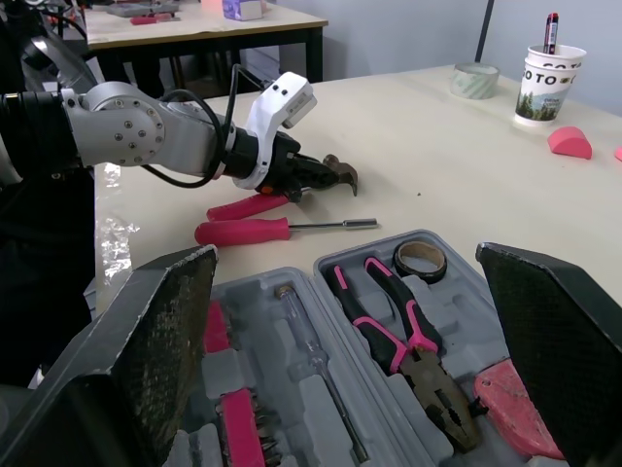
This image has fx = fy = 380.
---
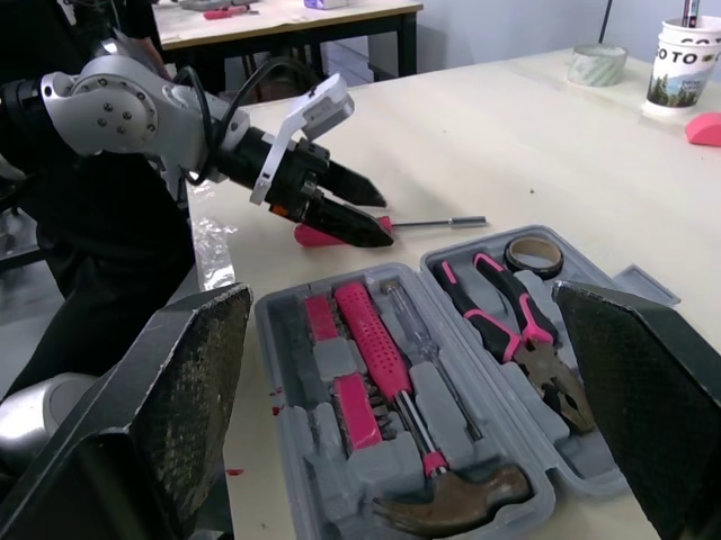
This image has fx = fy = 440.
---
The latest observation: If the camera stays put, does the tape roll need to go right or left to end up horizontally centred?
left
